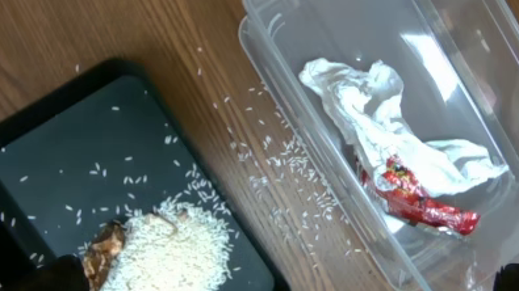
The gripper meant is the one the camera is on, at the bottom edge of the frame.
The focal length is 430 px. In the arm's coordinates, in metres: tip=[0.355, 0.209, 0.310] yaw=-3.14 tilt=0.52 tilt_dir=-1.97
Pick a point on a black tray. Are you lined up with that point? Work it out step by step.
Black tray: pixel (68, 134)
Spot straight below the gripper: (220, 170)
Error right in the picture ~ -0.133 m
Error up in the picture ~ 0.033 m
Picture right, in the arm's axes = (cos(yaw), sin(yaw)) = (cos(-3.14), sin(-3.14)) = (-1.000, -0.002)
Picture up, in the arm's axes = (-sin(yaw), cos(yaw)) = (0.002, -1.000)
Move = error right * picture right + error up * picture up = -0.133 * (-1.000, -0.002) + 0.033 * (0.002, -1.000) = (0.133, -0.033) m
Target = tip + move = (0.355, 0.209) + (0.133, -0.033) = (0.488, 0.176) m
Length of the move = sqrt(0.133**2 + (-0.033)**2) = 0.137 m
Lined up (within 0.02 m)? 0.137 >= 0.02, so no
